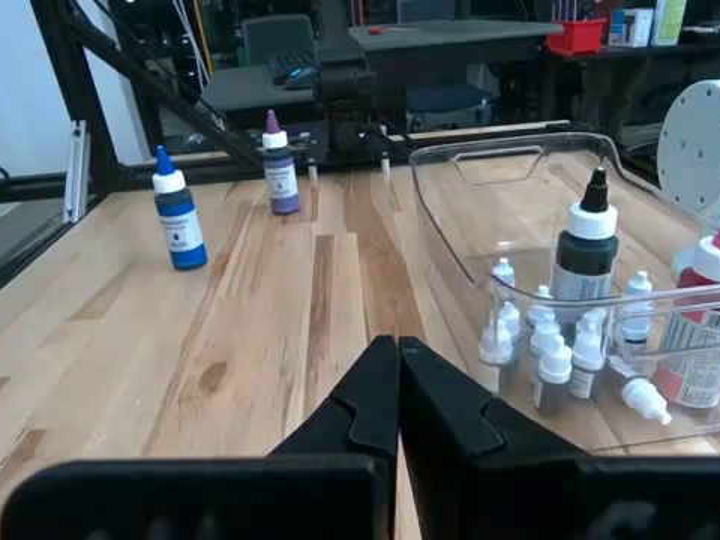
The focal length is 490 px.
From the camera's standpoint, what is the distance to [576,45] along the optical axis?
263.5cm

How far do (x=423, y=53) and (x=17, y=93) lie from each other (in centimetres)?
245.8

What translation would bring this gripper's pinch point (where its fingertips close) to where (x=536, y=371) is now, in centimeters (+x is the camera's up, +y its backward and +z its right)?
(-4.0, -17.5, 9.3)

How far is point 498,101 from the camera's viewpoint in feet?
9.839

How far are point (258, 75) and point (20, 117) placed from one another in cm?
194.4

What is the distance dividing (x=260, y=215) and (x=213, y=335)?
0.247 meters

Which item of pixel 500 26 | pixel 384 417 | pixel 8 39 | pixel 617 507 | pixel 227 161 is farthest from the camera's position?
pixel 8 39

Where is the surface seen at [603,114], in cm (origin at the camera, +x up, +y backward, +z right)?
(92.4, -289.8, 145.0)

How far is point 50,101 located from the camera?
2.728 m

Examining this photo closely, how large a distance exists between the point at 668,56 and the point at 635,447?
3.109 m

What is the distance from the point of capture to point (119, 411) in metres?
0.315

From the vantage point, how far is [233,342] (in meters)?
0.374

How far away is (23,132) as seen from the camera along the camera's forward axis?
2566 millimetres

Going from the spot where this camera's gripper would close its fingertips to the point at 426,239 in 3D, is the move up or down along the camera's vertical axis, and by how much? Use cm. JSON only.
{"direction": "up", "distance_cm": 5.1}

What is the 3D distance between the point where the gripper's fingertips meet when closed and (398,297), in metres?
0.304

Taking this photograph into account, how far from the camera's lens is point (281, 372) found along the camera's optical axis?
339 mm

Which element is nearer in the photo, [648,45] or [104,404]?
[104,404]

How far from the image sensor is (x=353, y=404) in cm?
7.2

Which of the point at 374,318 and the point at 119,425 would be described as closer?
the point at 119,425

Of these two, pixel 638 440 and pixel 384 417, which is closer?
pixel 384 417

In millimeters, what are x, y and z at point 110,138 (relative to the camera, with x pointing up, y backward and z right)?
(191, -703, -365)

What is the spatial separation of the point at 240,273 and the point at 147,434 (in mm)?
202

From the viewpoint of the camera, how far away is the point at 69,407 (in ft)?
1.057

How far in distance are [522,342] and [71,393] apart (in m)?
0.306

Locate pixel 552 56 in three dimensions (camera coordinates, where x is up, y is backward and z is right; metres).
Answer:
(1.190, -2.710, 1.072)

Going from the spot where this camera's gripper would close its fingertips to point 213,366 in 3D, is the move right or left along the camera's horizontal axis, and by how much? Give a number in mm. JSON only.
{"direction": "left", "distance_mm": 115}

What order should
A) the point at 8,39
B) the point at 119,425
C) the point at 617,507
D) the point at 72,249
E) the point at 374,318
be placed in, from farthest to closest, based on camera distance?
the point at 8,39, the point at 72,249, the point at 374,318, the point at 119,425, the point at 617,507
